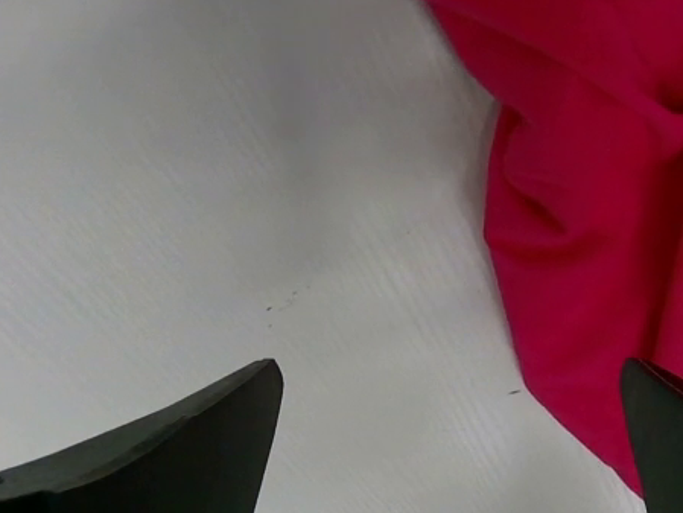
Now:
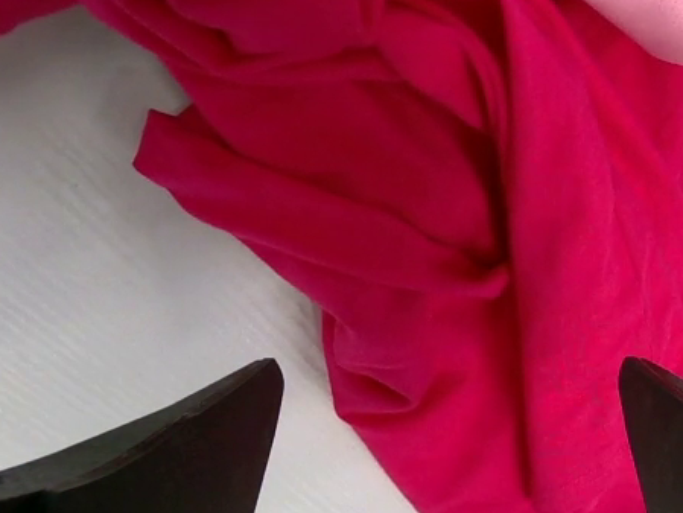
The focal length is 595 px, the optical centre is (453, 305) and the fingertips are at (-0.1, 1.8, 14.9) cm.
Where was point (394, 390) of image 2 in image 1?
[553, 216]
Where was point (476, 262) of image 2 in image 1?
[669, 104]
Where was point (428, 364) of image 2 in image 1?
[592, 200]
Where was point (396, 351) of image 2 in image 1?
[570, 166]
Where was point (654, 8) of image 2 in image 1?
out of view
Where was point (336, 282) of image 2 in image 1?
[534, 76]
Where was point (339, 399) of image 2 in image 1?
[491, 221]
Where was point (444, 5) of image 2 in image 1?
out of view
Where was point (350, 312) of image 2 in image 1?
[539, 111]
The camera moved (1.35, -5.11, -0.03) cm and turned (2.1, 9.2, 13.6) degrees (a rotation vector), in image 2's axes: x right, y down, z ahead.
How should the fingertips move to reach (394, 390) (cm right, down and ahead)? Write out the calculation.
Match in image 1: (553, 216)
Lens distortion: small
Without the rotation = (553, 216) rotated by (-2.1, -9.2, -13.6) degrees = (436, 229)
Disparity in y = 229 − 390 = -161 px
Pixels from centre = 229 − 305 = -76 px
Depth = (focal length × move down − pixels from centre × move ahead) / disparity = (595 × (-5.11) − (-76) × (-0.03)) / (-161) = (-3040.45 − 2.28) / (-161) = -3042.73 / (-161) = 18.9 cm
Right of the camera = (x − centre x) × depth / focal length = (394 − 453) × 18.9 / 595 = -1.9 cm
Down from the camera = (y − centre y) × depth / focal length = (390 − 305) × 18.9 / 595 = 2.7 cm
Offset = (right, down, depth) − fingertips = (-1.9, 2.7, 18.9) − (-0.1, 1.8, 14.9) = (-1.8, 0.9, 4.0) cm
Is that point where the fingertips would close? no
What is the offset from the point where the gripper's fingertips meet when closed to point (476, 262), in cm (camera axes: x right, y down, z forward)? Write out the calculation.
Match in image 1: (669, 104)
Lens distortion: small
Without the rotation = (669, 104) rotated by (-2.1, -9.2, -13.6) degrees = (518, 103)
Disparity in y = 103 − 262 = -159 px
Pixels from centre = 103 − 305 = -202 px
Depth = (focal length × move down − pixels from centre × move ahead) / disparity = (595 × (-5.11) − (-202) × (-0.03)) / (-159) = (-3040.45 − 6.06) / (-159) = -3046.51 / (-159) = 19.2 cm
Right of the camera = (x − centre x) × depth / focal length = (476 − 453) × 19.2 / 595 = 0.7 cm
Down from the camera = (y − centre y) × depth / focal length = (262 − 305) × 19.2 / 595 = -1.4 cm
Offset = (right, down, depth) − fingertips = (0.7, -1.4, 19.2) − (-0.1, 1.8, 14.9) = (0.8, -3.2, 4.3) cm
Is that point where the fingertips would close? no
